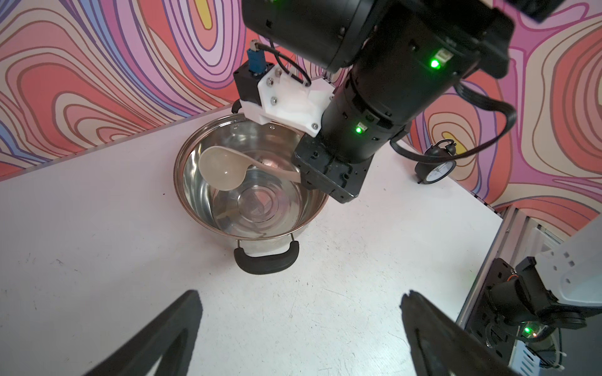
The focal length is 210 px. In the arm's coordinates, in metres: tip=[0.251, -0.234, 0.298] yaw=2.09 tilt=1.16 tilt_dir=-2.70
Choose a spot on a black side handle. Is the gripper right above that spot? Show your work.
Black side handle: at (268, 264)
Where the gripper would land: (269, 348)
Error right in the image ≈ -0.015 m
Error up in the image ≈ 0.072 m
Image right, in the arm's axes = (cos(yaw), sin(yaw)) = (cos(2.09), sin(2.09)) = (-0.496, 0.868)
Image up, in the arm's axes = (-sin(yaw), cos(yaw)) = (-0.868, -0.496)
Move = error right × image right + error up × image up = -0.015 × (-0.496, 0.868) + 0.072 × (-0.868, -0.496) = (-0.055, -0.049) m
Goal = tip + move = (0.251, -0.234) + (-0.055, -0.049) = (0.196, -0.283) m
Length of the move = √((-0.055)² + (-0.049)²) = 0.074 m
Lined up (within 0.02 m)? 0.074 ≥ 0.02, so no
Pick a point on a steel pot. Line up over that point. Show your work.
Steel pot: at (256, 217)
Where the gripper would land: (269, 348)
Error right in the image ≈ -0.048 m
Error up in the image ≈ 0.202 m
Image right, in the arm's axes = (cos(yaw), sin(yaw)) = (cos(2.09), sin(2.09)) = (-0.496, 0.868)
Image up, in the arm's axes = (-sin(yaw), cos(yaw)) = (-0.868, -0.496)
Move = error right × image right + error up × image up = -0.048 × (-0.496, 0.868) + 0.202 × (-0.868, -0.496) = (-0.152, -0.142) m
Goal = tip + move = (0.251, -0.234) + (-0.152, -0.142) = (0.099, -0.376) m
Length of the move = √((-0.152)² + (-0.142)²) = 0.208 m
Lined up before the move (within 0.02 m)? 0.208 ≥ 0.02, so no
